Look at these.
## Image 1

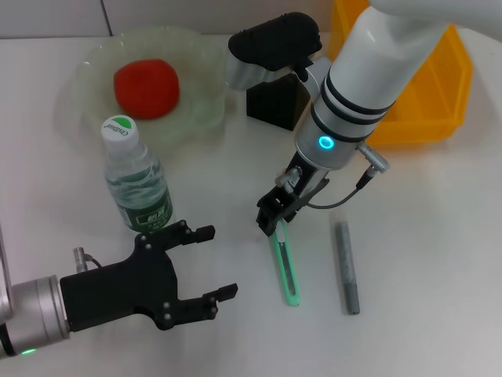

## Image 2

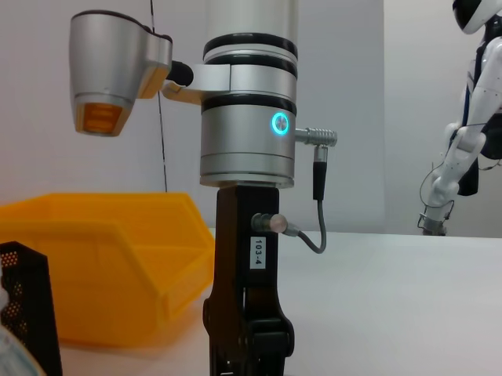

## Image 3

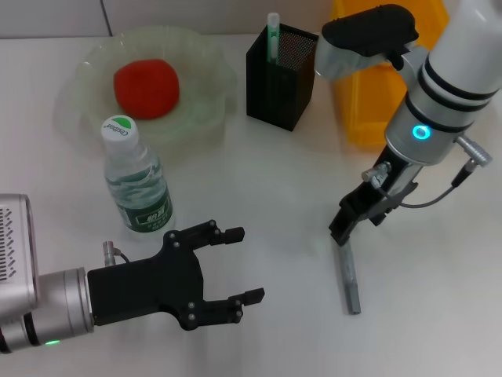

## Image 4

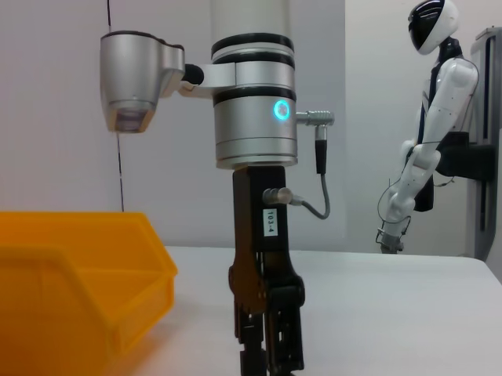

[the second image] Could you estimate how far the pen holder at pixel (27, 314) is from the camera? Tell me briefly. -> Looks like 1.1 feet.
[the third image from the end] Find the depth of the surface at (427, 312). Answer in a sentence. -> The surface at (427, 312) sits about 1.6 feet away.
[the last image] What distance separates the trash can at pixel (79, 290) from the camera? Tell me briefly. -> Looks like 1.2 feet.
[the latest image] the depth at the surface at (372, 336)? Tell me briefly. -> Looks like 1.5 feet.
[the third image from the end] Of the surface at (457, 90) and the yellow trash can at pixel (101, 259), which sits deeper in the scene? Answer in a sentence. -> The surface at (457, 90) lies farther out.
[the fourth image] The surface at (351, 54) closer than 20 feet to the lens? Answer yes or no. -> Yes.
